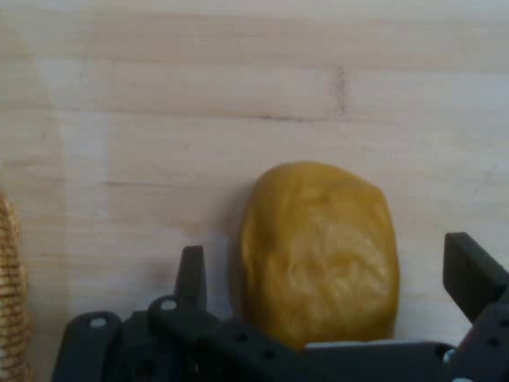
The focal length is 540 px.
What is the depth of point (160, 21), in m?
0.247
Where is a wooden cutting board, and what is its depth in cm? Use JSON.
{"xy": [128, 99], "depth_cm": 24.0}
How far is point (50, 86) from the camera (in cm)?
24.2
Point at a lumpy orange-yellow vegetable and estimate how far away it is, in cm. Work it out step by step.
Pixel: (318, 252)
Edges: (241, 258), (395, 250)
Size in the image = √((395 - 241)² + (258 - 250)²) = 154 px
Real size ≈ 5.2 cm
Distance from the camera = focal length · real size / size in the image = 540 · 5.2 / 154 = 18.2 cm
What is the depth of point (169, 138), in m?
0.237
